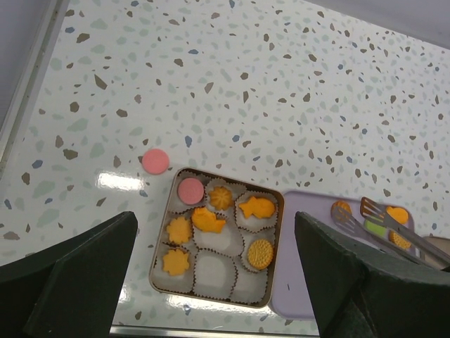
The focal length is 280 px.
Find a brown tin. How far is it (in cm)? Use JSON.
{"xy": [275, 243], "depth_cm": 44.9}
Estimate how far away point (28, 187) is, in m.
0.411
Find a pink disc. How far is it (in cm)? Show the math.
Pixel: (190, 189)
Opposite edges: (191, 177), (191, 204)
Size in the image = 204 - 177 = 27 px
Physical size ≈ 4.4 cm
Distance = focal length × physical size / size in the image = 280 × 4.4 / 27 = 45.6 cm
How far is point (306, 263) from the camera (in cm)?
12.9
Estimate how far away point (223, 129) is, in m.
0.512
